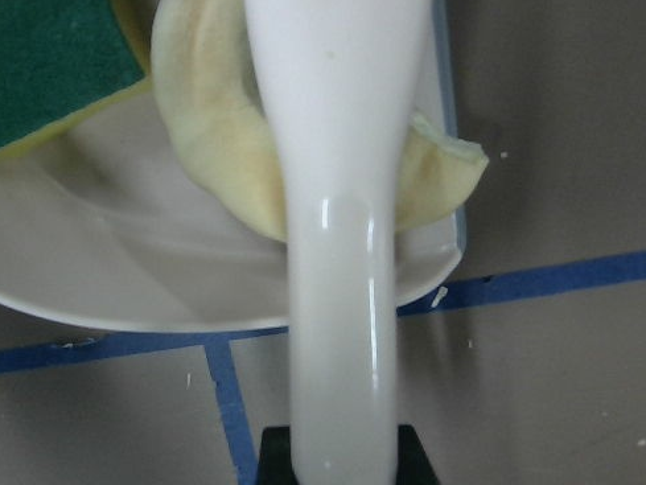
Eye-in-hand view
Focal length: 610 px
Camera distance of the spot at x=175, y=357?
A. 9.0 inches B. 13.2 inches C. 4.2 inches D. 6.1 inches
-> A.
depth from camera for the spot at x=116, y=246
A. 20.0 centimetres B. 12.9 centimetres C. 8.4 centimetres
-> A.
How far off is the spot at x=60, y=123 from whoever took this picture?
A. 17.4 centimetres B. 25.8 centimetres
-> A.
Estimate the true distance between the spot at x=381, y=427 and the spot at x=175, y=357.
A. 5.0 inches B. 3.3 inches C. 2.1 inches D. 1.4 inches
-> A.
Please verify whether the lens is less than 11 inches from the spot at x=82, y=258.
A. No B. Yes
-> B.
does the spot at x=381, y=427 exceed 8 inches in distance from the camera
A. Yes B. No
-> B.
